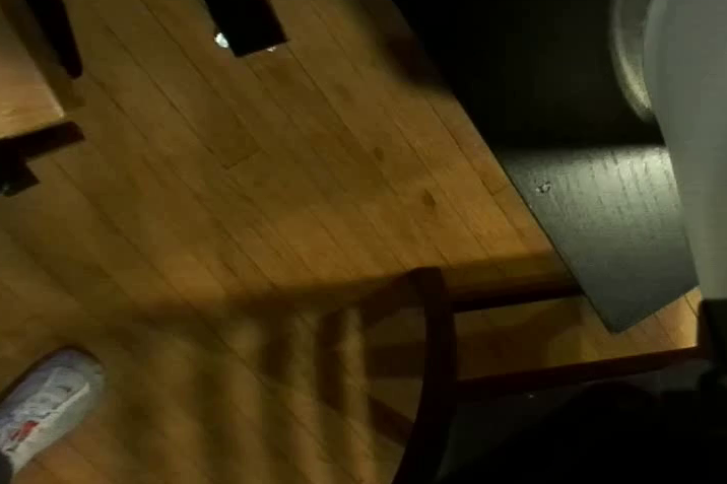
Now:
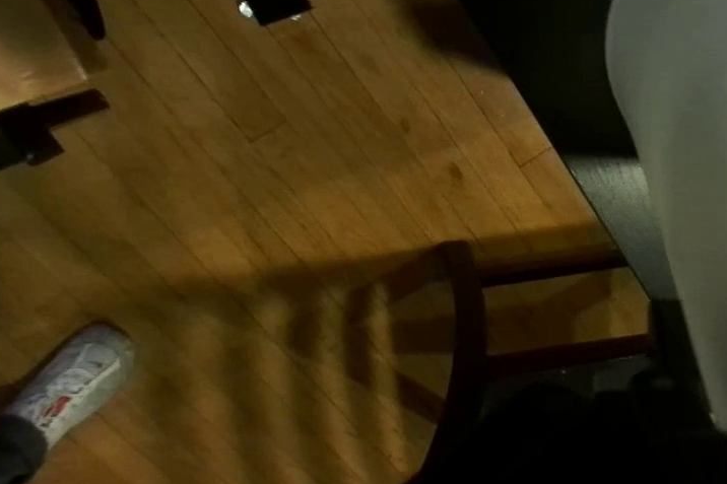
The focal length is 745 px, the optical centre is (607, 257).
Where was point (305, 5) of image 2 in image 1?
[280, 37]
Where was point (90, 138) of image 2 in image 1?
[67, 167]
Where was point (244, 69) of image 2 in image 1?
[220, 98]
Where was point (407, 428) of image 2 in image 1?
[378, 452]
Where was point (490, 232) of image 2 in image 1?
[463, 258]
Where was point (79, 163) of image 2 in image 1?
[55, 192]
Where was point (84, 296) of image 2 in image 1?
[55, 321]
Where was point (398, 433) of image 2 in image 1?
[369, 457]
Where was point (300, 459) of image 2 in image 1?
out of view
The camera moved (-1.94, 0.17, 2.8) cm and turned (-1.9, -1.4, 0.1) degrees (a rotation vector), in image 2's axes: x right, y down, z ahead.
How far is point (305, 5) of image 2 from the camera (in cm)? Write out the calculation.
Same point in image 1: (280, 37)
Lens distortion: small
Corrected for the turn = (280, 37) rotated by (1.9, 1.4, -0.1) degrees = (298, 13)
Disparity in y = 13 - 5 = 8 px, too small to triangulate
Depth by eye ≈ 95.3 cm
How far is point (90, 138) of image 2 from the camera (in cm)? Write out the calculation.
Same point in image 1: (67, 167)
Lens distortion: small
Corrected for the turn = (67, 167) rotated by (1.9, 1.4, -0.1) degrees = (92, 145)
Disparity in y = 145 - 138 = 7 px, too small to triangulate
Depth by eye ≈ 107.4 cm
